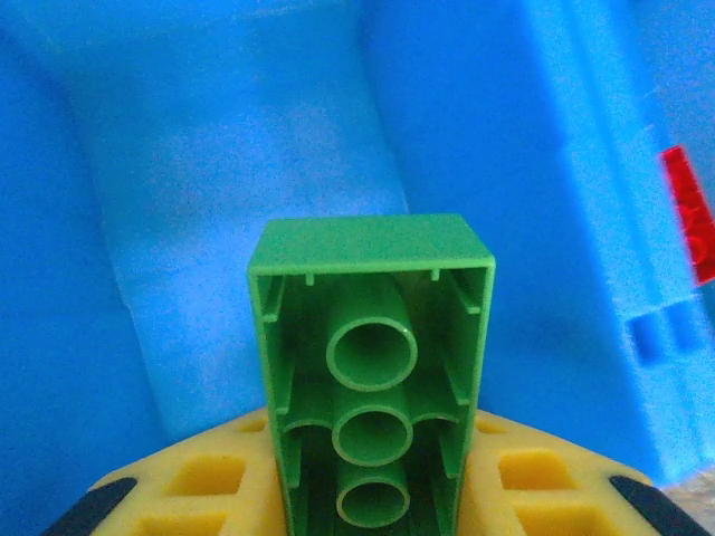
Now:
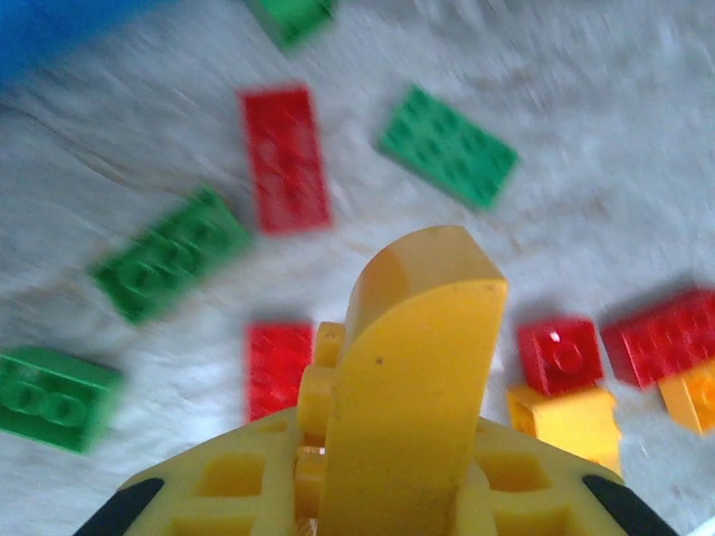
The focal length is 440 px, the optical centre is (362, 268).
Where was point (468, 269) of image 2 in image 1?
moved
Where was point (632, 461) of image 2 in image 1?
out of view
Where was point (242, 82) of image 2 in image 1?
out of view
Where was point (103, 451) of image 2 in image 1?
out of view
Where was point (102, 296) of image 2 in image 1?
out of view
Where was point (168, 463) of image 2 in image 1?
on the gripper
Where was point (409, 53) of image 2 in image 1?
out of view
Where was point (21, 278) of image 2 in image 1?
out of view
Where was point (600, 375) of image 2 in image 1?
out of view
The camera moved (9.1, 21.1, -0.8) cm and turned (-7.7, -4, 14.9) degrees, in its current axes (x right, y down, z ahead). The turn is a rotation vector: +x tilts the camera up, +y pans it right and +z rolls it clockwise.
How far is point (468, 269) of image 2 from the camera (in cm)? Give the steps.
In image 1: it moved, so can't triangulate
Depth by eye ≈ 5.6 cm
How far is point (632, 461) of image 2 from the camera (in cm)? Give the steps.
In image 1: out of view, so can't triangulate
Depth by eye ≈ 24.0 cm
